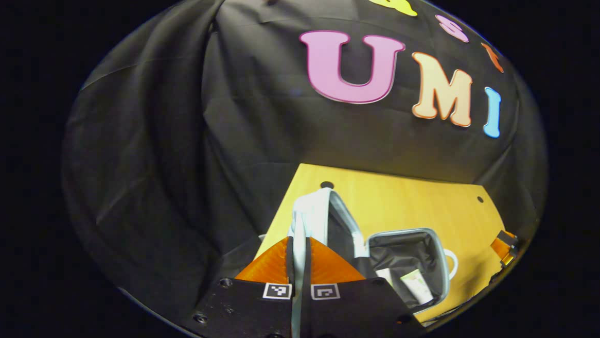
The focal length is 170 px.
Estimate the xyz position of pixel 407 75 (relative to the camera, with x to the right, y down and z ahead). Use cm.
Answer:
(36.3, -36.2, 38.4)

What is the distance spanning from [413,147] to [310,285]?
0.689 m

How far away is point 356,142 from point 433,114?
34.9 centimetres

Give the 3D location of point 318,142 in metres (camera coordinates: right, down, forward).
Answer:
(0.073, -0.119, 0.650)

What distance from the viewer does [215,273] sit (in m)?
0.709

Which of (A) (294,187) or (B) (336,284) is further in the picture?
(A) (294,187)

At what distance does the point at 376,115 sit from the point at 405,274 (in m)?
0.601

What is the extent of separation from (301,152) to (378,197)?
0.392m

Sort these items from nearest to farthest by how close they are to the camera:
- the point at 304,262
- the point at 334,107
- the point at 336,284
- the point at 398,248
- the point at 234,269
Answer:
the point at 336,284, the point at 304,262, the point at 398,248, the point at 334,107, the point at 234,269

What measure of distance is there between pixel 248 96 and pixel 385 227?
752 mm

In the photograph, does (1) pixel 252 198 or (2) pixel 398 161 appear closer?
(2) pixel 398 161

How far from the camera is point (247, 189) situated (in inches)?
32.77

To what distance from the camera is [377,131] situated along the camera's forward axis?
551 millimetres

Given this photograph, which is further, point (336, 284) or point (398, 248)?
point (398, 248)

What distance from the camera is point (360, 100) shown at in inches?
19.18

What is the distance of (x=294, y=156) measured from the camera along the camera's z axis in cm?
73.0

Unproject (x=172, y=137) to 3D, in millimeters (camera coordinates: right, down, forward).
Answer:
(-483, -138, 473)

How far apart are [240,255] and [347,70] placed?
1.186 m

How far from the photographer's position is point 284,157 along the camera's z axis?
2.434 feet

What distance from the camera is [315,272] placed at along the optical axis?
8.1 cm

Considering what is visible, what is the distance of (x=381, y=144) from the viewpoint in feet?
1.914

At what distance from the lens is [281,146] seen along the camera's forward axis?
0.703 metres

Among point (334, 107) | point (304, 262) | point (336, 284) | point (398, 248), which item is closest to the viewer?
point (336, 284)
